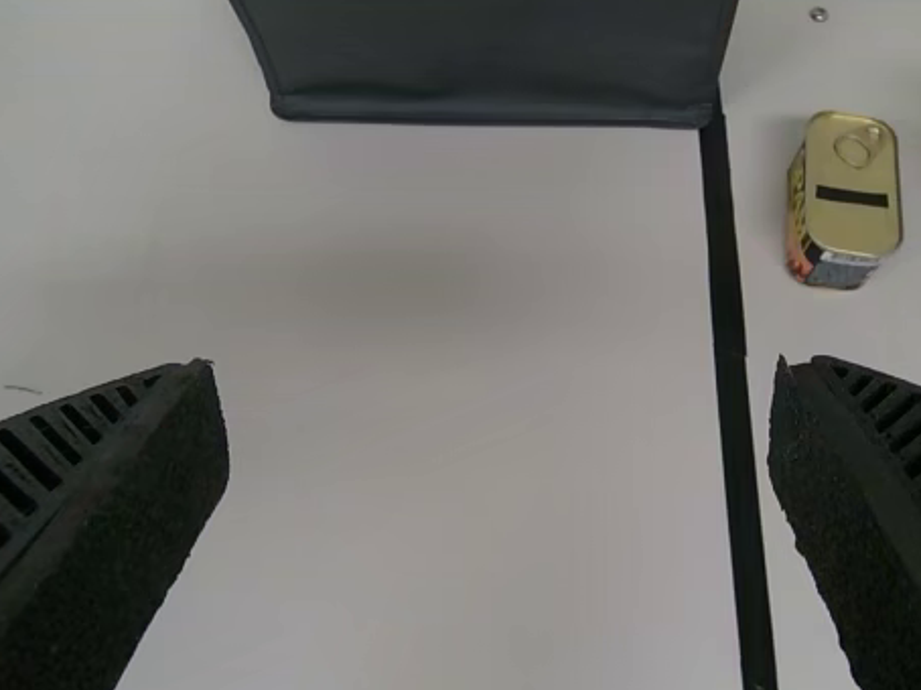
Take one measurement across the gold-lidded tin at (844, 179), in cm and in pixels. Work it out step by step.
Physical span ≈ 10.7 cm
Endpoints: (844, 114), (844, 289)
Apparent span = 289 - 114 = 175 px
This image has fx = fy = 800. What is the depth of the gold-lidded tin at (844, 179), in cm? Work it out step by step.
Depth = focal length × physical span / apparent span = 800 × 10.7 / 175 = 48.9 cm
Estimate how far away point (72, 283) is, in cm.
48.4
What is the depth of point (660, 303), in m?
0.483
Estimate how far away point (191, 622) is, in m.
0.403
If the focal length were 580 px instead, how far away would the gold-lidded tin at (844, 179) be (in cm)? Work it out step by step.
Depth = focal length × physical span / apparent span = 580 × 10.7 / 175 = 35.5 cm
